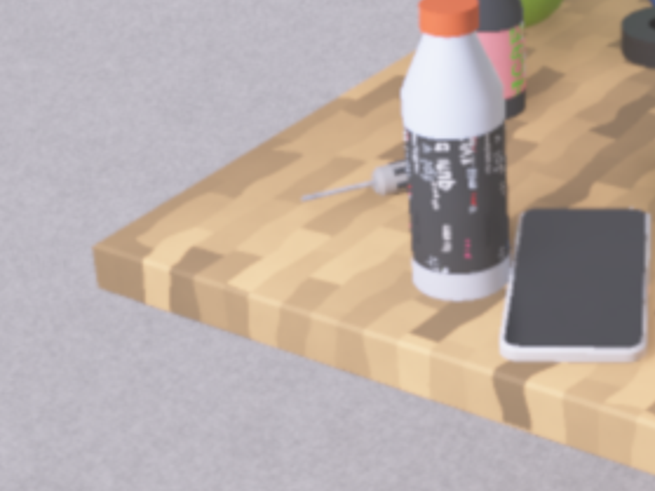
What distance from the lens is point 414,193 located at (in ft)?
3.33

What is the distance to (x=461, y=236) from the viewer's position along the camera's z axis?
1.01 metres

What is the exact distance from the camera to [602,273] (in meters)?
1.02

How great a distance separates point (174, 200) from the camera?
1154 millimetres

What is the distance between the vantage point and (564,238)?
1061 mm

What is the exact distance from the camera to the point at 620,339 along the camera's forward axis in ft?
3.17

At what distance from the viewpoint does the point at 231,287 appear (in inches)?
41.75

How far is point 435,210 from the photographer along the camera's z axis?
100.7 cm

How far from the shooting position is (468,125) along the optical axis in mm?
982
